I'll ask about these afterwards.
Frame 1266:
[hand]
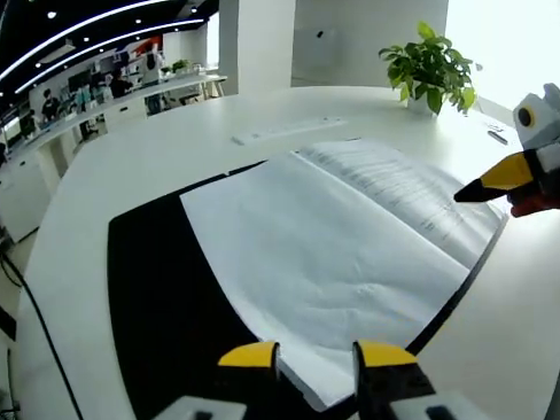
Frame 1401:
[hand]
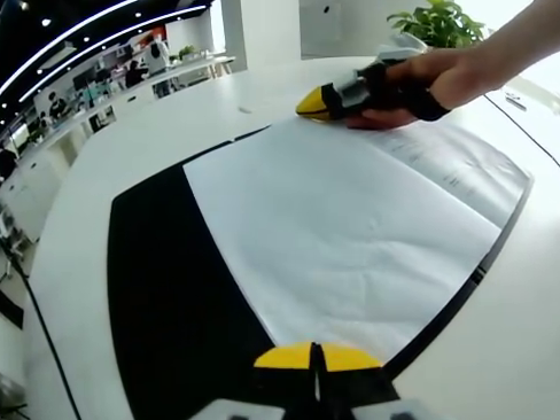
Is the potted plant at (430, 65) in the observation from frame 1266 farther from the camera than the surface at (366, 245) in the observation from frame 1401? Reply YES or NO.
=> YES
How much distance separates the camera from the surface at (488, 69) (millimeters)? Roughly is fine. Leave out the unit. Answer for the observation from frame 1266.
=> 1348
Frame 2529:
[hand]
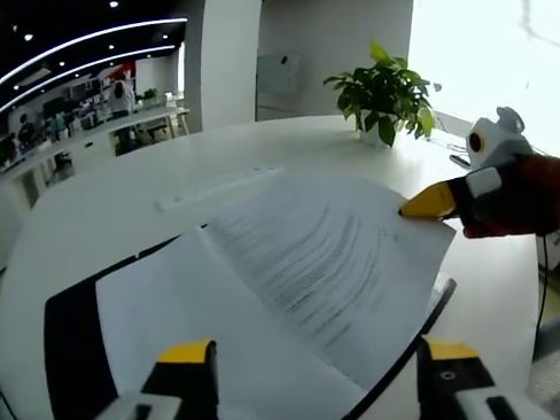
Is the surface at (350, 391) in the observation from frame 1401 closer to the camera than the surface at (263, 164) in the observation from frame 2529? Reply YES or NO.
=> YES
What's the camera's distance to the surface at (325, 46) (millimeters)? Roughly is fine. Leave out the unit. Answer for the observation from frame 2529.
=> 2464
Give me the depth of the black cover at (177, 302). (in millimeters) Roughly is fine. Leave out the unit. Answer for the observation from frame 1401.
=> 150
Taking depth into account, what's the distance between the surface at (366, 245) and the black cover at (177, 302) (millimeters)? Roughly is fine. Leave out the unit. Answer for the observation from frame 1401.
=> 139
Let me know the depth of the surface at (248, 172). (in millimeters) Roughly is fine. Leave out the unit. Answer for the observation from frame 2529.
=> 550
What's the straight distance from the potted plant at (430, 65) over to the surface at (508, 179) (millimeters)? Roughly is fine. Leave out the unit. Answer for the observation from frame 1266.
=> 768
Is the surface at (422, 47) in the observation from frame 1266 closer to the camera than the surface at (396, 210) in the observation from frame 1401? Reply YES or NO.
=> NO
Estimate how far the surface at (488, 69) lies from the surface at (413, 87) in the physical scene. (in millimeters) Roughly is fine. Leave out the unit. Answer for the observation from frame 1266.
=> 1848
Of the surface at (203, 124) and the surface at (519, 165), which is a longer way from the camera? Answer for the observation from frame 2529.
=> surface at (203, 124)
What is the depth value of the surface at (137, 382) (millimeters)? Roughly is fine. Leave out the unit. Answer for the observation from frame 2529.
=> 150
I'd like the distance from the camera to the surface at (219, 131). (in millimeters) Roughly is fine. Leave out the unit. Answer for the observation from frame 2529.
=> 970
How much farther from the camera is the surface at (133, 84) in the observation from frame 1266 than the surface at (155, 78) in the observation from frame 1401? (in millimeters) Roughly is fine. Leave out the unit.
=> 1188
